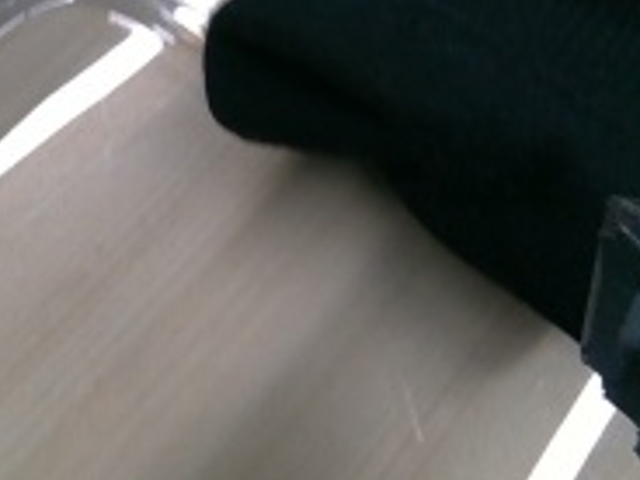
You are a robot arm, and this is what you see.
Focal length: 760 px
- Is the point at 276,158 less than 9 cm away from where the picture was taken? Reply YES or NO.
- NO
- Find the real distance, not the image one, between the point at 224,234 and the point at 60,446. Give it in centimeters.
- 5.6 cm
- Let me know the depth of the point at 342,422. Give it in centimeters.
- 15.7 cm
- If I'm looking through this camera, how far away is the point at 293,206? Give it in centimeters.
- 17.1 cm
